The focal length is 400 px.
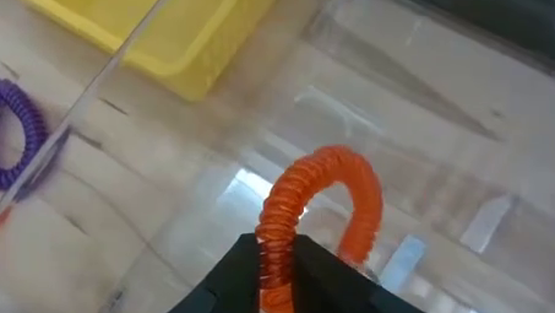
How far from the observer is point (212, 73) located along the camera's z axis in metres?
0.18

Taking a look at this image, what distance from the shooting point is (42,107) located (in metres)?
0.19

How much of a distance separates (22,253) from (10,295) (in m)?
0.02

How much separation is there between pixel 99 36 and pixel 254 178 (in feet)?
0.28

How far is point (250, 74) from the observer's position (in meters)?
0.19

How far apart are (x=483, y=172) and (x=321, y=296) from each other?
12.8 cm

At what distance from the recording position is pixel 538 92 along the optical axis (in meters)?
0.19

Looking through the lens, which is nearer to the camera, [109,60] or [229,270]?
[229,270]

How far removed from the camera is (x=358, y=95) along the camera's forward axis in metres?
0.19

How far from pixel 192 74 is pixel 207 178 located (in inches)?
1.84

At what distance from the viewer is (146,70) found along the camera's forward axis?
138 millimetres

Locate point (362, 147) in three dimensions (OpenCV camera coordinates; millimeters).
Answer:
(37, -4, 182)

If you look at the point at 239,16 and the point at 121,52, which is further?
the point at 239,16

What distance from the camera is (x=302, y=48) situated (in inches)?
7.78

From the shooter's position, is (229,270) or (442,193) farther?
(442,193)

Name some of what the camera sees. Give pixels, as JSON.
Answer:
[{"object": "orange ring", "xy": [315, 230]}]

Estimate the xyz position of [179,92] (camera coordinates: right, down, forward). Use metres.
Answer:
(-0.045, -0.029, 0.179)

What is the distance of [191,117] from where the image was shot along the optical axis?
189mm
